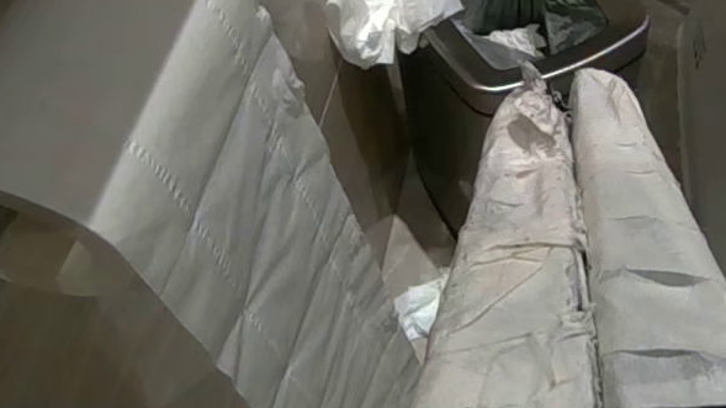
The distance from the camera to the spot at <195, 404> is 47.8cm.
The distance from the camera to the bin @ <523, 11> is 79.2cm.
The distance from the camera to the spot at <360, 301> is 41.6cm.
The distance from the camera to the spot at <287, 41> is 56.5cm.
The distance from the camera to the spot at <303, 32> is 58.9cm.
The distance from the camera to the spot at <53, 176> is 19.9cm.
